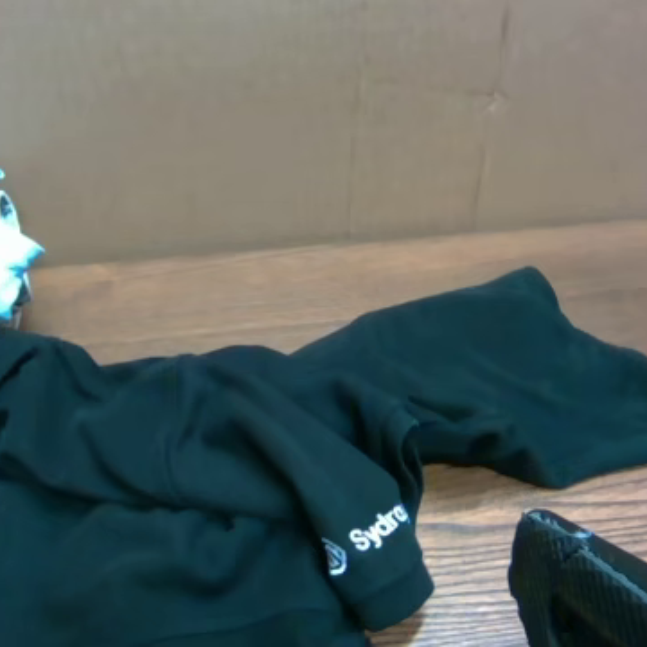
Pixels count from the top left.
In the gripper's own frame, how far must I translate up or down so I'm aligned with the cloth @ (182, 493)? down: 0.136m
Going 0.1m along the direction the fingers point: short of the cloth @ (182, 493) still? yes
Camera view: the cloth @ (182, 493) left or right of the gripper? left
